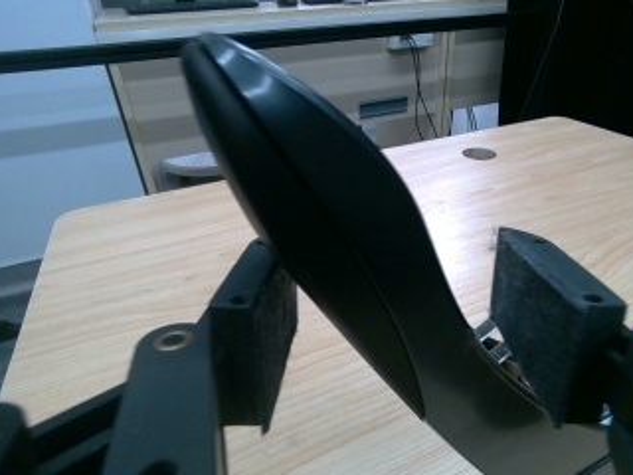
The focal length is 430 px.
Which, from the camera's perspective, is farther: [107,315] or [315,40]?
[315,40]

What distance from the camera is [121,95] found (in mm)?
1340

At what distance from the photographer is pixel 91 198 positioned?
140.8 cm

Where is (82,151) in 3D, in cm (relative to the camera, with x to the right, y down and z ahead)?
(-69.6, -25.7, 134.0)

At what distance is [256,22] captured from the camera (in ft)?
4.177

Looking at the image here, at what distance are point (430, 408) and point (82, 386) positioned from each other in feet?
0.934

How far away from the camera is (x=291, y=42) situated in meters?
1.155

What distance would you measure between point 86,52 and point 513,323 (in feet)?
3.726

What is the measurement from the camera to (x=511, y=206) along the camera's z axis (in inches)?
18.23

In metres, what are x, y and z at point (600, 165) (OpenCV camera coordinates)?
(0.381, -0.097, 0.542)

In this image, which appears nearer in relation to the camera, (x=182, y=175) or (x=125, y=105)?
(x=125, y=105)

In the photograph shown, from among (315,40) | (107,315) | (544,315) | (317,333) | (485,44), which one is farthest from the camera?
(485,44)

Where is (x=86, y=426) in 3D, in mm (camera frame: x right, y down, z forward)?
(-33, 27, 64)

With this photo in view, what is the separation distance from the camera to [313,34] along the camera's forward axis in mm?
1172

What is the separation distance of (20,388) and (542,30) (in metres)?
1.617

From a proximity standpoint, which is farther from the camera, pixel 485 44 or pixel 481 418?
pixel 485 44

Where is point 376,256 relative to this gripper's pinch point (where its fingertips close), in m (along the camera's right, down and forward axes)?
(-0.010, -0.004, -0.043)

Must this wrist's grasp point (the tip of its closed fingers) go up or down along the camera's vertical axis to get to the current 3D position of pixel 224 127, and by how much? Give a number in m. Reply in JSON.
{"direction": "up", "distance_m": 0.023}

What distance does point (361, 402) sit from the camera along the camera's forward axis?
267 millimetres

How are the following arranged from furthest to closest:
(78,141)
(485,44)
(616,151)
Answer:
(485,44) > (78,141) > (616,151)

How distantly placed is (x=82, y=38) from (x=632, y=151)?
1.322 m

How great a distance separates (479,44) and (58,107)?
1.481 metres

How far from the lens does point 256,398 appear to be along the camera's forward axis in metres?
0.076

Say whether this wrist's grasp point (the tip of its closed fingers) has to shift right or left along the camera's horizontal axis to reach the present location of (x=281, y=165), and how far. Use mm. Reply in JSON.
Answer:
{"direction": "left", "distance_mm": 24}

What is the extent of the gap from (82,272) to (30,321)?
0.067 metres

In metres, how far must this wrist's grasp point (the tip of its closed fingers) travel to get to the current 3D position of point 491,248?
0.323

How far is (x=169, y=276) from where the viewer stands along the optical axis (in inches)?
15.83
